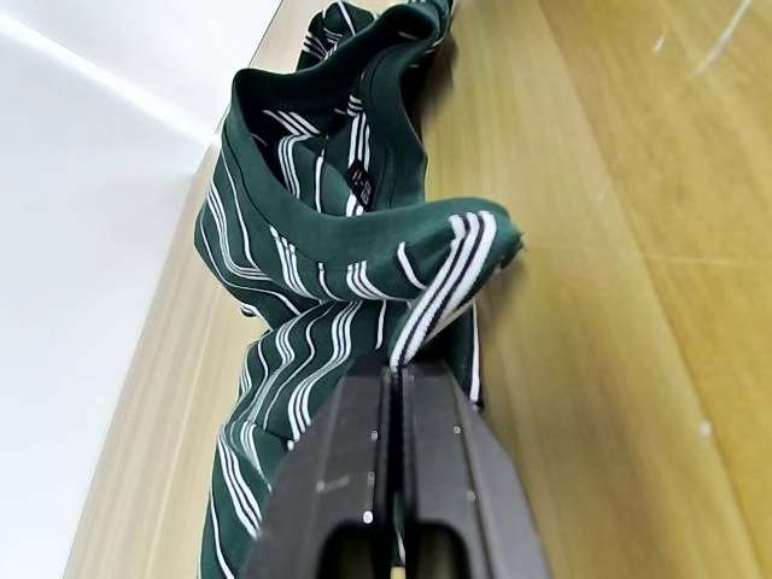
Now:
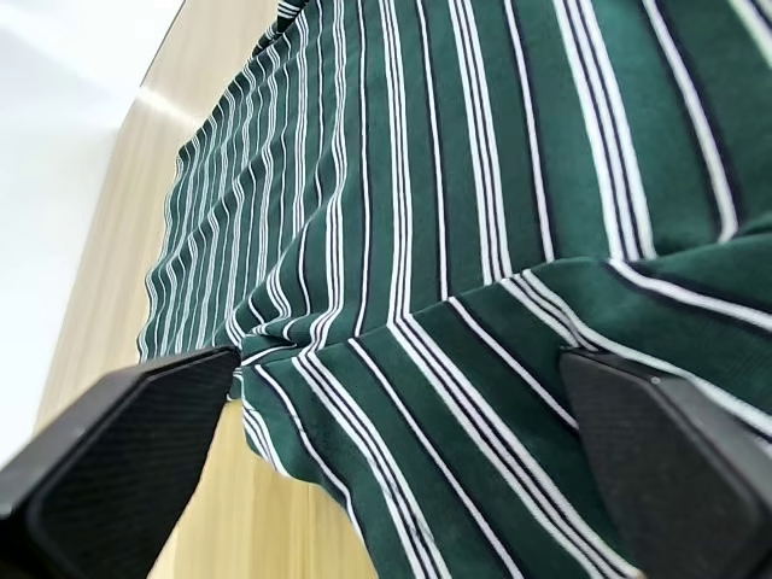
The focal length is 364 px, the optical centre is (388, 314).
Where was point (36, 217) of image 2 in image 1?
[113, 259]
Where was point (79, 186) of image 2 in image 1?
[153, 229]
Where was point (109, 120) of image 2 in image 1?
[184, 165]
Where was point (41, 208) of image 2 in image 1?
[118, 250]
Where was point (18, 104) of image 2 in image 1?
[101, 153]
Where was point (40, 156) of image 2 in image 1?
[119, 201]
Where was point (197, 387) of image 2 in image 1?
on the gripper
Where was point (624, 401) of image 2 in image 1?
on the gripper
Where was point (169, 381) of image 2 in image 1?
on the gripper
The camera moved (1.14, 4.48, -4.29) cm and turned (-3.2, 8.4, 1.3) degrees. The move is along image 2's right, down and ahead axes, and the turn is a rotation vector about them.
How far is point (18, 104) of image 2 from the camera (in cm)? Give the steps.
In image 1: (101, 153)
Lens distortion: too large to triangulate
Depth by eye ≈ 62.6 cm
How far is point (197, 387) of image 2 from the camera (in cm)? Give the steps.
In image 1: it moves with the camera, so can't triangulate
Depth by eye ≈ 7.6 cm
